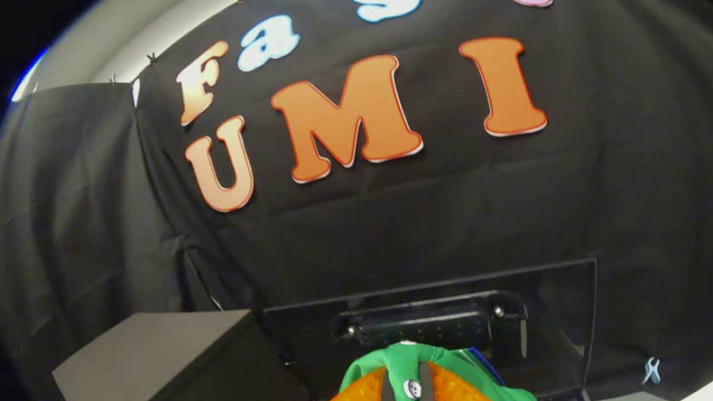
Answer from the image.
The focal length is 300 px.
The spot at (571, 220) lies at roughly 24.5 in from the camera.
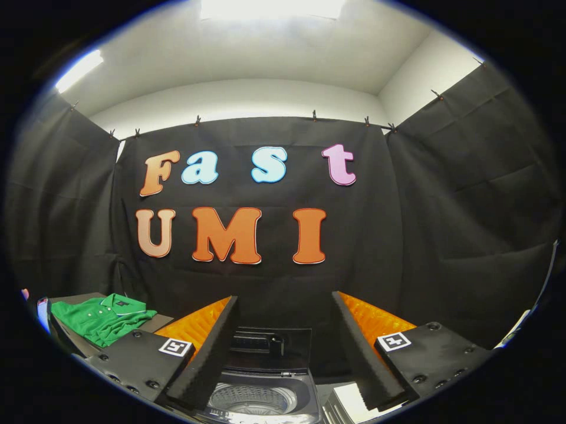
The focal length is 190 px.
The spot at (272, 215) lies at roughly 39.7 in from the camera.
